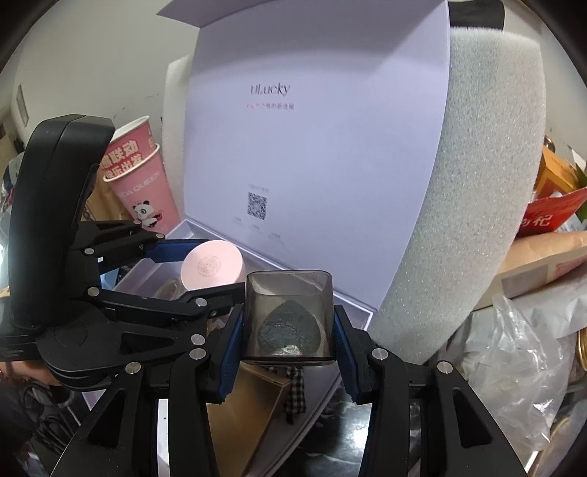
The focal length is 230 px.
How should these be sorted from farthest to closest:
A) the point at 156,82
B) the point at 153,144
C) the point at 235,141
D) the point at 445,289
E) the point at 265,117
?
the point at 156,82
the point at 153,144
the point at 235,141
the point at 265,117
the point at 445,289

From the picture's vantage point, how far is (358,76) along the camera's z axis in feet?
0.313

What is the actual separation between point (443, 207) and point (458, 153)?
0.031 meters

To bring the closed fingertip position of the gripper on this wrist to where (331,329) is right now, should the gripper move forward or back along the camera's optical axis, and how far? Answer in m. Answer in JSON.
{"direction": "back", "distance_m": 0.031}

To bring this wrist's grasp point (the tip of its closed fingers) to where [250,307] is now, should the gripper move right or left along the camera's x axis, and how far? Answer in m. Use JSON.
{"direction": "left", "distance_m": 0.020}

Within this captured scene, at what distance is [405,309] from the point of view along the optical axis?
0.464 feet

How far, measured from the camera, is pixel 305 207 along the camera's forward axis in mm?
150

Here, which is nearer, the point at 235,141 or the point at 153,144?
the point at 235,141

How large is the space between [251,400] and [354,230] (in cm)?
12.6

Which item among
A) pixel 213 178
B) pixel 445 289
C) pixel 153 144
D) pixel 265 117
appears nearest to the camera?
pixel 445 289

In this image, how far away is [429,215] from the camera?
109mm

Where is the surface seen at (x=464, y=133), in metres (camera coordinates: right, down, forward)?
(0.089, -0.059, 0.077)

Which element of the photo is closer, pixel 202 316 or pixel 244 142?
pixel 202 316

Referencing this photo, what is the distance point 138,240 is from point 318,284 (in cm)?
12.9

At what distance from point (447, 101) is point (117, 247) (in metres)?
0.216

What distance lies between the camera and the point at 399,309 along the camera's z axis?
0.145m

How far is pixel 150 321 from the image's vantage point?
0.097 metres

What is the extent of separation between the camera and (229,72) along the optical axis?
138 mm

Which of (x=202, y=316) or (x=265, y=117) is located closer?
(x=202, y=316)

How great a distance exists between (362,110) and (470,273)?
0.364ft

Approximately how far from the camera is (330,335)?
0.097m

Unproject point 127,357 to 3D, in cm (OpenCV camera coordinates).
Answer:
(-6.7, 4.4, 6.8)

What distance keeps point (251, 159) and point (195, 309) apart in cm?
11.3

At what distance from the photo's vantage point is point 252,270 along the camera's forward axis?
0.220 meters

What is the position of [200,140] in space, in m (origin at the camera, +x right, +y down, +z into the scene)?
(-0.084, -0.104, 0.184)

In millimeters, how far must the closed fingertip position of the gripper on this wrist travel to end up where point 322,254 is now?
49

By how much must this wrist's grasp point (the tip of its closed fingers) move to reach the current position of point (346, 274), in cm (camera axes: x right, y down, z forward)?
(3.8, -2.0, 2.3)
